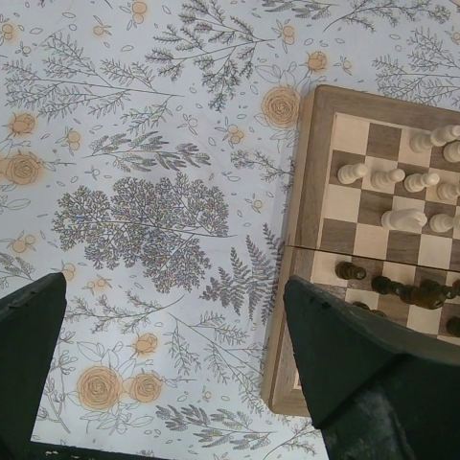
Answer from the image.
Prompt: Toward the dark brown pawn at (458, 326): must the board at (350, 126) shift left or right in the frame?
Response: Right

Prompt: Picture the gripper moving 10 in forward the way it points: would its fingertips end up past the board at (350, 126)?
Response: Yes

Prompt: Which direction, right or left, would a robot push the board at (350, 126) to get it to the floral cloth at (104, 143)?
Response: Left

